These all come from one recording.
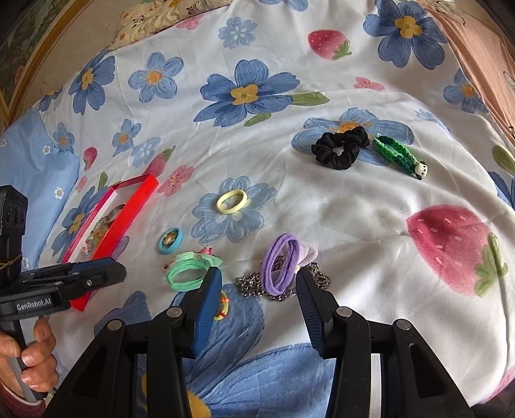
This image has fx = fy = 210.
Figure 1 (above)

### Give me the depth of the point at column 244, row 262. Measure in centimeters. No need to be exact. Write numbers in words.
nineteen centimetres

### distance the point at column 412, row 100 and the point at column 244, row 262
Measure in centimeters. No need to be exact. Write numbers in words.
forty-nine centimetres

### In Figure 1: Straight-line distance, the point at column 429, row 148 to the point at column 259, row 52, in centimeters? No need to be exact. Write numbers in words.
forty-nine centimetres

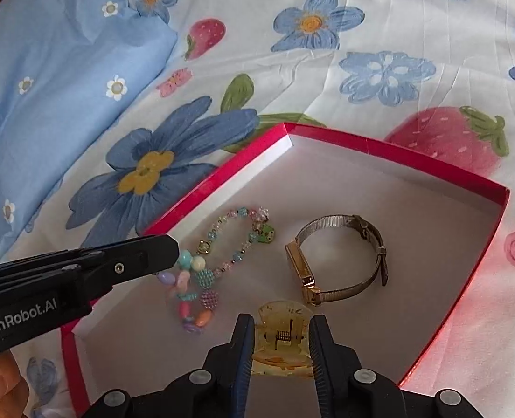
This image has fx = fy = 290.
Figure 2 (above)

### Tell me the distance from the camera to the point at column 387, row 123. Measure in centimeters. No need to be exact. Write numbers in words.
twenty-five centimetres

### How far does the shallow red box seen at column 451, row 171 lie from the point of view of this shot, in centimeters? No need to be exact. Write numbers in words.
sixteen centimetres

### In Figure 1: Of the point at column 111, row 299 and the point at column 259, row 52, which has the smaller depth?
the point at column 111, row 299

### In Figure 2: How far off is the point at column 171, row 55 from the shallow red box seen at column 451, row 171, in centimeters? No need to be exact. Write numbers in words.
sixty-one centimetres

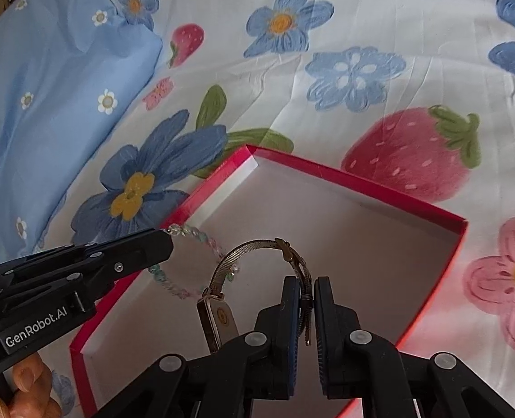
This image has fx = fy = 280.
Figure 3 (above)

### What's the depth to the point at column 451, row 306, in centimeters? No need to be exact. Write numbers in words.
twelve centimetres

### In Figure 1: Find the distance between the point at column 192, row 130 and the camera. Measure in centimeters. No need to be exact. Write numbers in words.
forty-seven centimetres

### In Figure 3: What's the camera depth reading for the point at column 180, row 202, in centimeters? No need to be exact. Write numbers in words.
twenty-eight centimetres

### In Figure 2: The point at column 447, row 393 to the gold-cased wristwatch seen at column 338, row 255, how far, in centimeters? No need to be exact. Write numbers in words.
twelve centimetres

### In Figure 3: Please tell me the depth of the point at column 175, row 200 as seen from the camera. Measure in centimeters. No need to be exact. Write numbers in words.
twenty-nine centimetres

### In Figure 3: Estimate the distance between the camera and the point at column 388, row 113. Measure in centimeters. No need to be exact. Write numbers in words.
twenty-three centimetres

